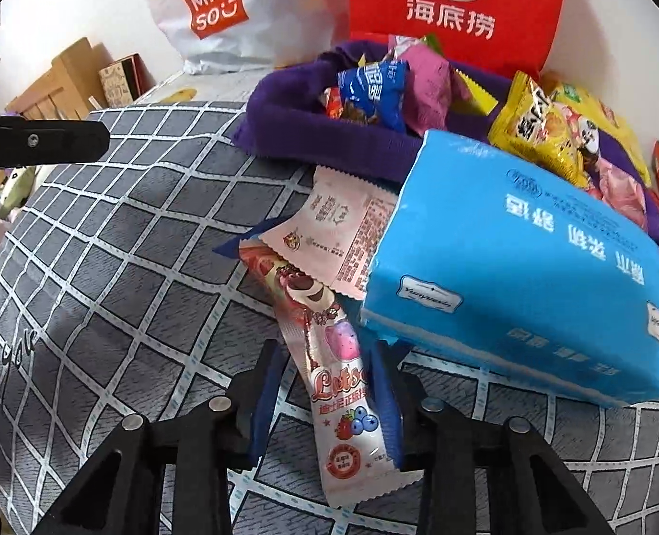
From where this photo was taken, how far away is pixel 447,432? 6 centimeters.
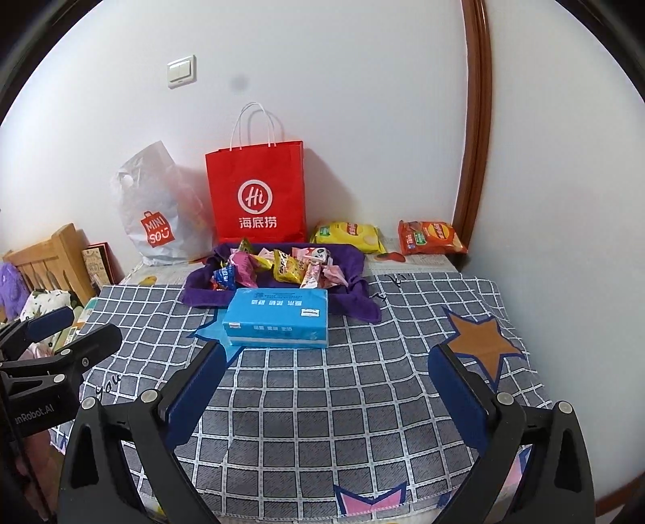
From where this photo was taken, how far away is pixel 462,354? 34 centimeters.
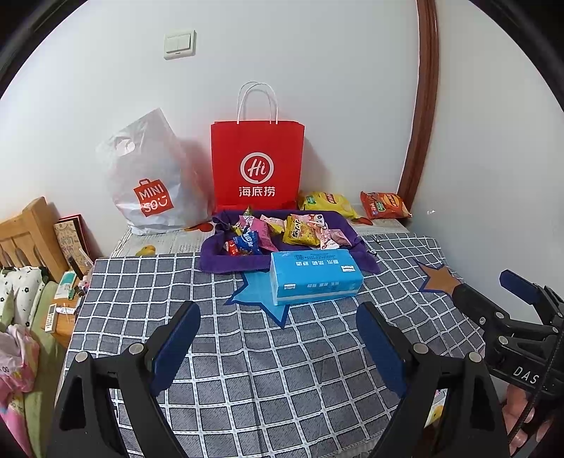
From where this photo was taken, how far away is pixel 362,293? 40 centimeters.
